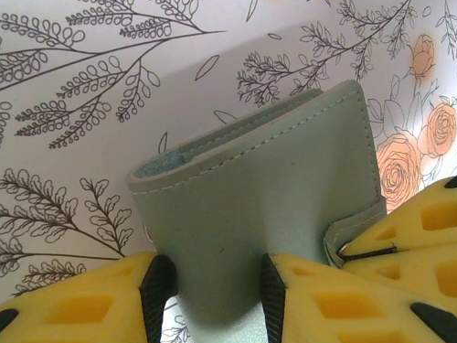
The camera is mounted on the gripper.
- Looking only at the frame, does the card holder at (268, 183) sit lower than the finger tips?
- No.
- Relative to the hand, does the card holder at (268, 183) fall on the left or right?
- The answer is right.
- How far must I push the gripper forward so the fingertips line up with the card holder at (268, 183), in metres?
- 0.007 m ahead.
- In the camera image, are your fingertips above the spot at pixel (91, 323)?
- Yes.
